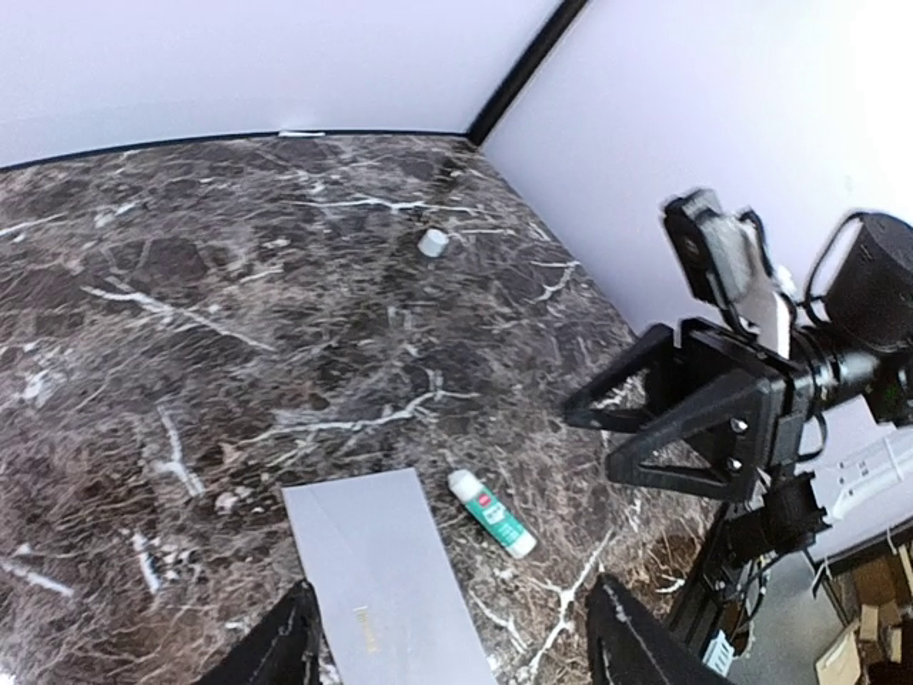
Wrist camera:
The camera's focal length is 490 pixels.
Relative to my fingers, the green glue stick seen at (482, 505) is on my right.
The along-axis distance from the fingertips to the green glue stick seen at (482, 505) works out to 226 mm.
